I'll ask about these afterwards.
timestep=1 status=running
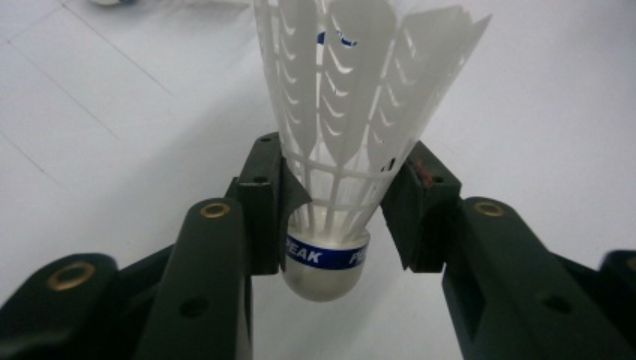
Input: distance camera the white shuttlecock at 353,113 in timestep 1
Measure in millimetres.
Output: 77
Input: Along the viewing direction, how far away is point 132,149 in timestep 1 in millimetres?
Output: 144
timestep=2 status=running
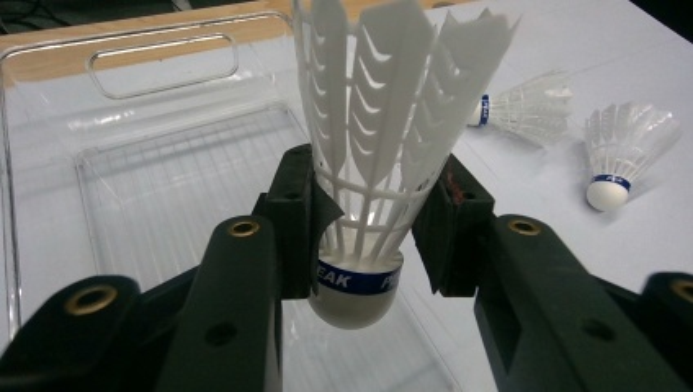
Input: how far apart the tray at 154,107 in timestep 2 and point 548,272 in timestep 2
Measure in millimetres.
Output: 290
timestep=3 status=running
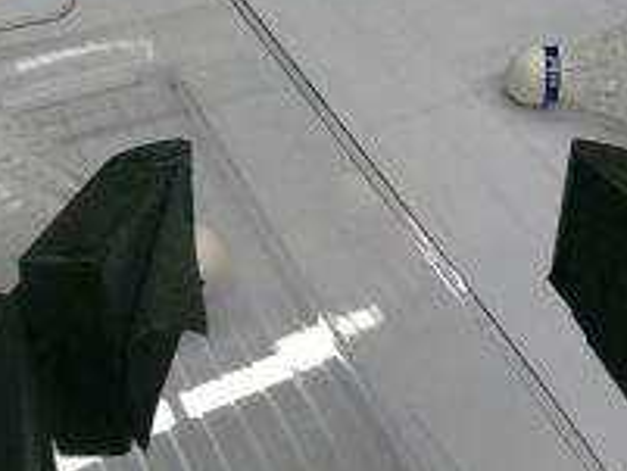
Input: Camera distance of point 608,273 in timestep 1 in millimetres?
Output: 63
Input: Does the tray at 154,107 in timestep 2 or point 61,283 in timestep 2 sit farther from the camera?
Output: tray at 154,107 in timestep 2
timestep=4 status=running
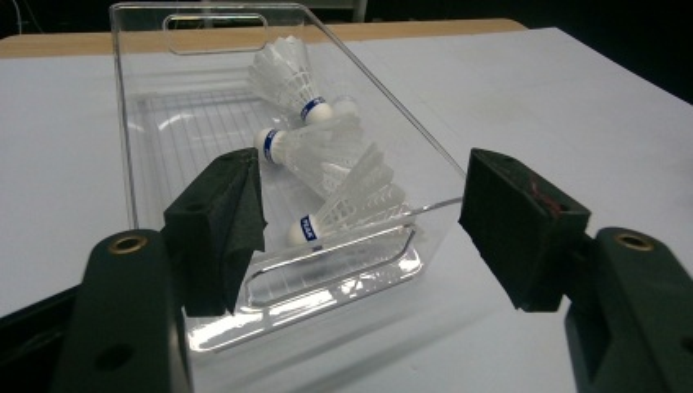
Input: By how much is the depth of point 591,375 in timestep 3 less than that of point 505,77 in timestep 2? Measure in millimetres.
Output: 131
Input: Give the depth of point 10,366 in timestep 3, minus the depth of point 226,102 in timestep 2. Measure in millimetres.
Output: -218
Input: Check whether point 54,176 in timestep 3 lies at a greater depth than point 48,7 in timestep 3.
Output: No.
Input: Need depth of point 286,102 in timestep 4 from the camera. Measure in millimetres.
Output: 309
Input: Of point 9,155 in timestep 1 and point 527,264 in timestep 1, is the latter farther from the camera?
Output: No.
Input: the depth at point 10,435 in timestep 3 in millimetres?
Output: 59
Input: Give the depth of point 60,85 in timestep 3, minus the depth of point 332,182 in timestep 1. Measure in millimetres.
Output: 203
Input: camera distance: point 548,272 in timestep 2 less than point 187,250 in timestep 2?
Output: Yes.
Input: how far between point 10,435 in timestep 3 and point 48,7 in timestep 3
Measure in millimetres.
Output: 301
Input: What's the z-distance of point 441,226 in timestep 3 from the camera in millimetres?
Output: 262
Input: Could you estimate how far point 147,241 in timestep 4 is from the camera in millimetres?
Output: 71
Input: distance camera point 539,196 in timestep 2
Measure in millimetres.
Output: 278
